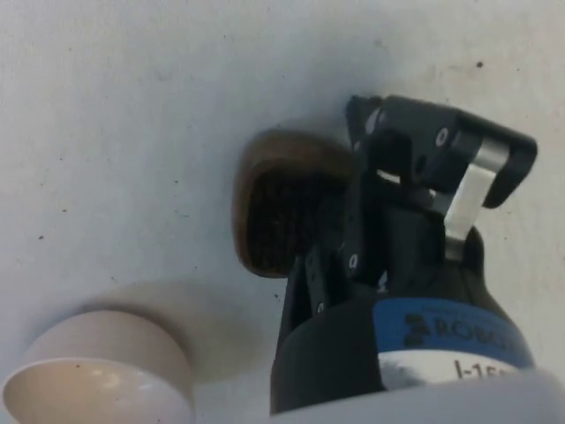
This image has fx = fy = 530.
Depth to point column 68, row 364, please. Roughly is fine.
Approx. 38 centimetres.

For this image, determine the depth of point column 191, row 368. Roughly is fine.
Approx. 40 centimetres.

Range to point column 325, row 56? Roughly is fine.
Approx. 24 centimetres.

Distance between point column 325, row 56 and point column 50, row 133 please
Roughly is fine.
Approx. 14 centimetres.

